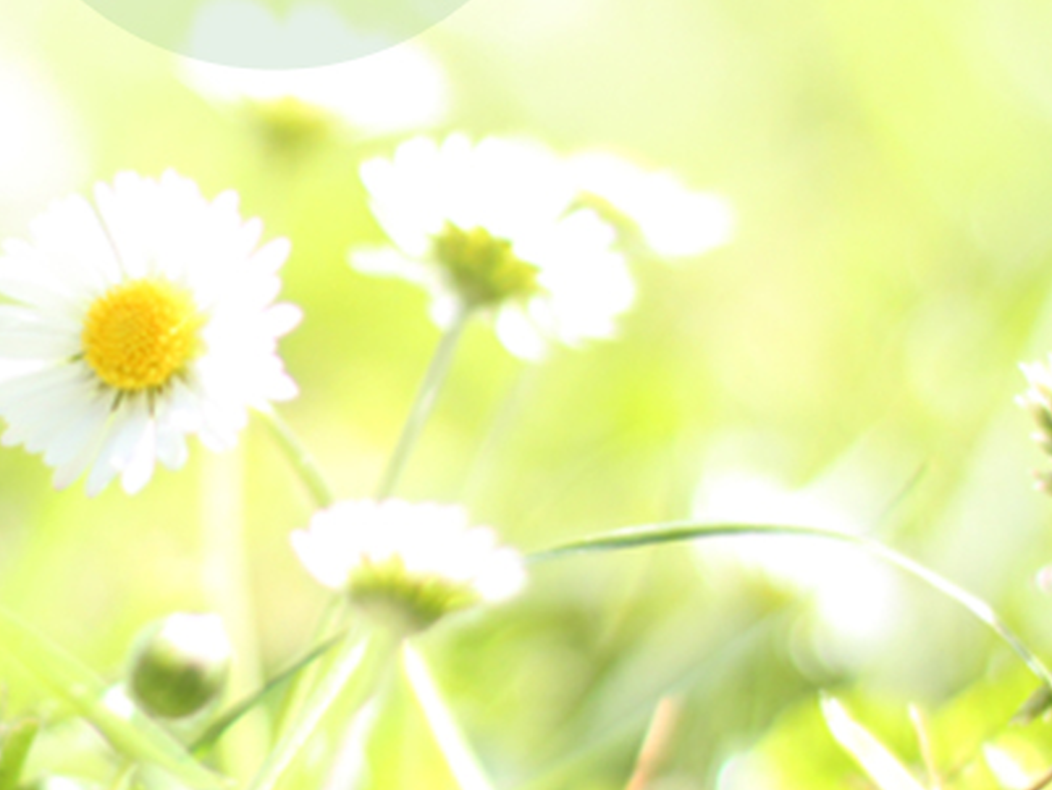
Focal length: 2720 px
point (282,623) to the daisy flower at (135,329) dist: 114 mm
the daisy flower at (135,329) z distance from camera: 192 mm
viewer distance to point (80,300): 195 mm
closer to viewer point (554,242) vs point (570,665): Point (554,242)
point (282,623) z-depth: 300 mm
